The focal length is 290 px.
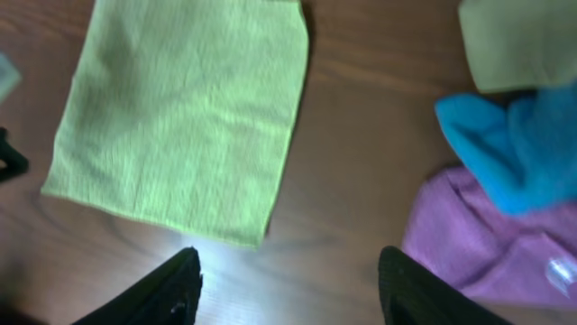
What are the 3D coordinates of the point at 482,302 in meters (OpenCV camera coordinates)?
(0.214, 0.154, 0.315)

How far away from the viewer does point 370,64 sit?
341mm

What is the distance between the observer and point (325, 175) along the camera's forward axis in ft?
1.125

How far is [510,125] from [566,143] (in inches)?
1.81

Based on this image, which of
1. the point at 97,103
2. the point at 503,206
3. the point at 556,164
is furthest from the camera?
the point at 97,103

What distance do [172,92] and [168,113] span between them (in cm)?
2.7

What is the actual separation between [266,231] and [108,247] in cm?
20.8

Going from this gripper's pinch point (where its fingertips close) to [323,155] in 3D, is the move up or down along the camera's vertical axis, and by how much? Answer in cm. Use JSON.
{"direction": "up", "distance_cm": 4.1}

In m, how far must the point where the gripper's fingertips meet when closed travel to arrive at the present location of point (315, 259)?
0.261

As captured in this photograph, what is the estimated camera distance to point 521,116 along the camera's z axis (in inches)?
11.04

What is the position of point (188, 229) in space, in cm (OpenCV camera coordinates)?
(-11.9, 8.4, 35.8)

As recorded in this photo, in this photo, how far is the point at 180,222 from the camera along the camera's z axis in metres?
0.360

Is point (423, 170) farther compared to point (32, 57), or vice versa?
point (32, 57)

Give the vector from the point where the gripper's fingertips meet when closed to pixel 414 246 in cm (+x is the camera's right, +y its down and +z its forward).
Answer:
(13.2, 5.3, 20.3)

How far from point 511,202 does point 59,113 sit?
1.748 feet

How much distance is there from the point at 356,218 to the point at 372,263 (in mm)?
53

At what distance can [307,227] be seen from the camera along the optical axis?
343 mm

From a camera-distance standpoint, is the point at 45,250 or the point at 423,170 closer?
the point at 423,170

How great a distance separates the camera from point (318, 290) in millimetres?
339

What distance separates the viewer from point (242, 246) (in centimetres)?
35.1

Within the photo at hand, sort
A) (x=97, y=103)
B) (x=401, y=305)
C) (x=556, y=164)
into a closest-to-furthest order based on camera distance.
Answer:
(x=401, y=305) < (x=556, y=164) < (x=97, y=103)

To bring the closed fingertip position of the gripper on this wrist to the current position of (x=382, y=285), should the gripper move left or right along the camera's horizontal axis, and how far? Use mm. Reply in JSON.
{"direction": "right", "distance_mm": 30}

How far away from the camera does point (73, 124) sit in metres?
0.384

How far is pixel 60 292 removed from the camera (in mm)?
378

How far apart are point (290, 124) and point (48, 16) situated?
366mm

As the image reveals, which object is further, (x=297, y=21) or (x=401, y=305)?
(x=297, y=21)

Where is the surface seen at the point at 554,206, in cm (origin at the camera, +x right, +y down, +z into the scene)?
(26.2, 4.4, 28.2)
